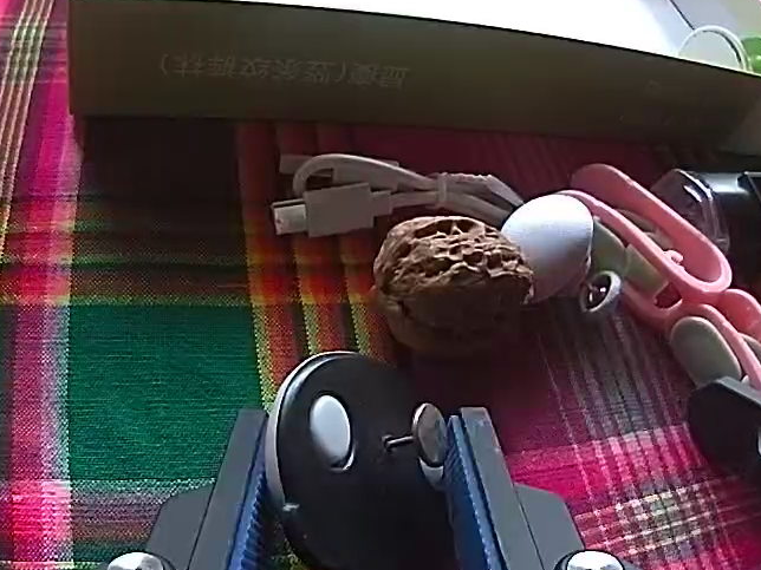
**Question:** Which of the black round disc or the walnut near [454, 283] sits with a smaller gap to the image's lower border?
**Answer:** the black round disc

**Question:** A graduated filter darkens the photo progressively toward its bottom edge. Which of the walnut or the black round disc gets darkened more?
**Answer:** the black round disc

